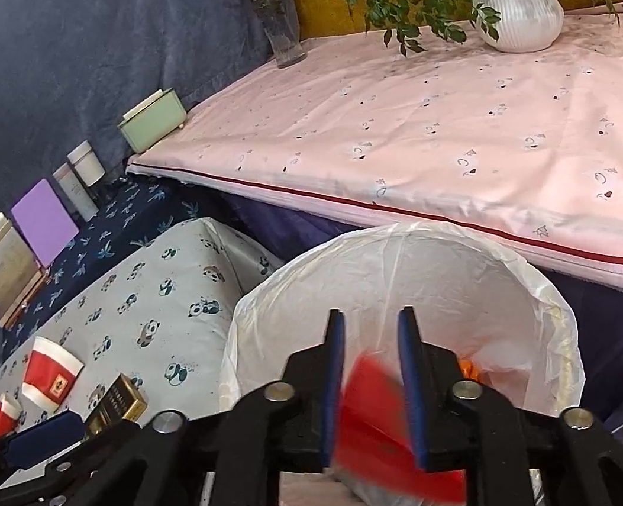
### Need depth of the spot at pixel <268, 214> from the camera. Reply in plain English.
The spot at pixel <268, 214> appears at a camera distance of 0.844 metres.

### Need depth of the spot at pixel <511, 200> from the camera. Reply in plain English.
The spot at pixel <511, 200> appears at a camera distance of 0.236 metres.

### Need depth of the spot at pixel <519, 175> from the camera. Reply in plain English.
The spot at pixel <519, 175> appears at a camera distance of 0.253 metres.

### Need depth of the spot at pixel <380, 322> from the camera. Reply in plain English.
The spot at pixel <380, 322> appears at a camera distance of 0.368 metres.

